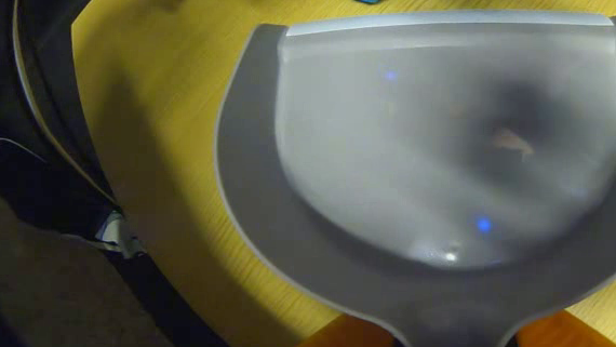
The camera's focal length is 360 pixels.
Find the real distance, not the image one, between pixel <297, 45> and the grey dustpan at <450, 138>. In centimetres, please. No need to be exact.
10cm.
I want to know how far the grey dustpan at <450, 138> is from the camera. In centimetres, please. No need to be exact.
15cm.
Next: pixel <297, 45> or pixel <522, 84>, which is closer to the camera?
Pixel <522, 84>.
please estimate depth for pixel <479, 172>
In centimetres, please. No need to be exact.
14cm.
